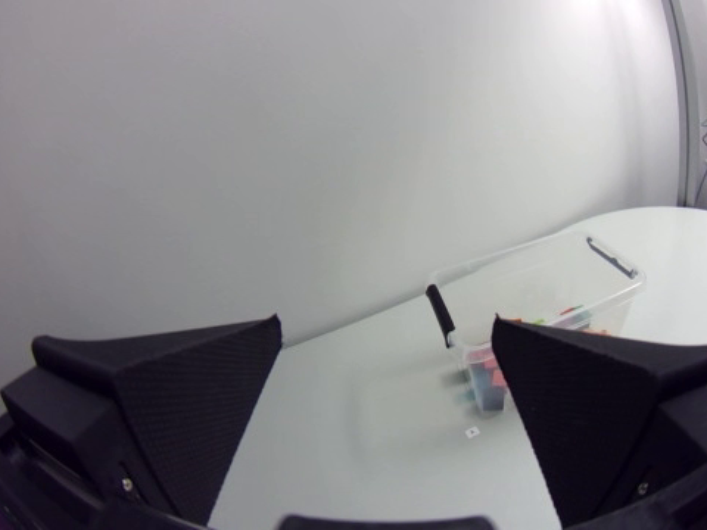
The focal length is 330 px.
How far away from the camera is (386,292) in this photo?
29.56 inches

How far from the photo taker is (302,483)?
421 mm

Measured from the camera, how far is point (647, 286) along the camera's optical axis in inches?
19.29

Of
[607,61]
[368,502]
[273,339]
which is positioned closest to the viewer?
[273,339]

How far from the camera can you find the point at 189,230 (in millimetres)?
595

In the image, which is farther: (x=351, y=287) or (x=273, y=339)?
(x=351, y=287)

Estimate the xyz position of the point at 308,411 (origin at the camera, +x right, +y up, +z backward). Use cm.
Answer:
(-8.3, -26.0, -55.1)

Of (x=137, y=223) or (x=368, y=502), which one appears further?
(x=137, y=223)

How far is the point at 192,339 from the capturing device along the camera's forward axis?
6.8cm

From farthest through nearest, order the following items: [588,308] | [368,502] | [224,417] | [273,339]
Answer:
[368,502]
[588,308]
[273,339]
[224,417]

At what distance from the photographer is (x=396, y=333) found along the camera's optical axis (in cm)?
66.9

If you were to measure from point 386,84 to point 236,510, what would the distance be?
2.576 feet

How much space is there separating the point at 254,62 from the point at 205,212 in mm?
292

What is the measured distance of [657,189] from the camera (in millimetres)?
879

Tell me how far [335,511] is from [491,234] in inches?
26.64

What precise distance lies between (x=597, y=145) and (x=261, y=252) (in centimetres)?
95.0

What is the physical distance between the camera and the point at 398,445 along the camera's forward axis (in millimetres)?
441

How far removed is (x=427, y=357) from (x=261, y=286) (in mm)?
359

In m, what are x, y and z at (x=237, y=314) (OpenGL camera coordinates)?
(-0.250, -0.108, -0.688)

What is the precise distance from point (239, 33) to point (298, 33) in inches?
4.30

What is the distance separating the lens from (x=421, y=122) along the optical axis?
61.5cm

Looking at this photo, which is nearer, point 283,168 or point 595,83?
point 283,168

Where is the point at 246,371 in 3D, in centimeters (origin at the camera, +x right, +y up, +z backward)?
(-2.9, -2.8, -8.3)
